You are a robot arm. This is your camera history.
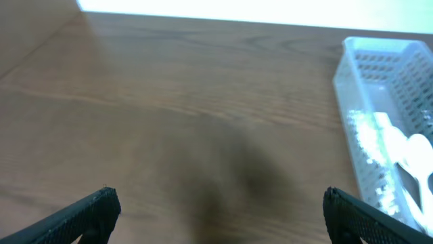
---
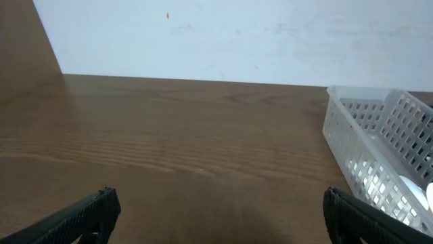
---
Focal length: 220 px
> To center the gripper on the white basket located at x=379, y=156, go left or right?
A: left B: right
B
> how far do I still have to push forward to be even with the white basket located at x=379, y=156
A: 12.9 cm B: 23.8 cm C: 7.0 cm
A
